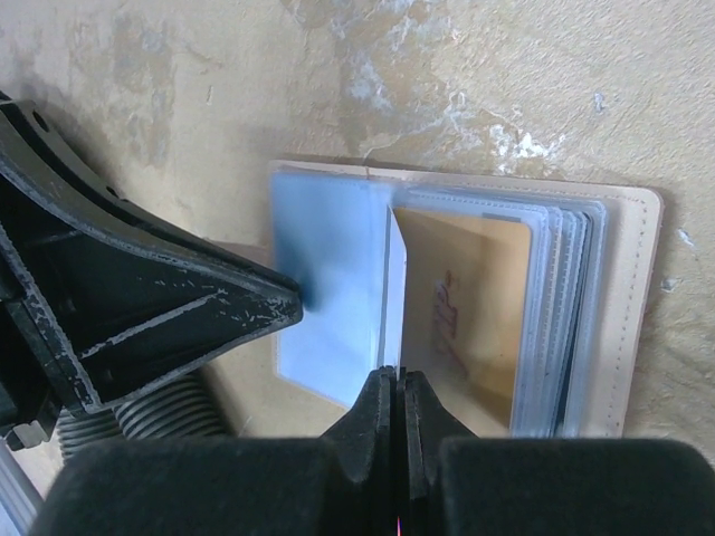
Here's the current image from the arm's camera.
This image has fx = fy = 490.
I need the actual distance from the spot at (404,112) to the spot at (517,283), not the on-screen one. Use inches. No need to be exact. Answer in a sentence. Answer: A string stretched from the spot at (404,112) to the spot at (517,283) would measure 3 in.
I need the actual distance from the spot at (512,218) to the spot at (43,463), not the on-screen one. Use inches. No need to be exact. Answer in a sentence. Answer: A string stretched from the spot at (512,218) to the spot at (43,463) would measure 24 in.
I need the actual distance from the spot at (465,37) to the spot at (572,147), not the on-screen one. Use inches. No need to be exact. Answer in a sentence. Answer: A string stretched from the spot at (465,37) to the spot at (572,147) would measure 2 in.
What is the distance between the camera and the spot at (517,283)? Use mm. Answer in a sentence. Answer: The estimated depth of the spot at (517,283) from the camera is 140 mm.
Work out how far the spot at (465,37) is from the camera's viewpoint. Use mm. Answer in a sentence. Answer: In this image, the depth of the spot at (465,37) is roughly 155 mm.
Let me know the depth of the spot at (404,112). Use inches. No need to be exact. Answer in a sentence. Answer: Along the camera's viewing axis, the spot at (404,112) is 7 in out.
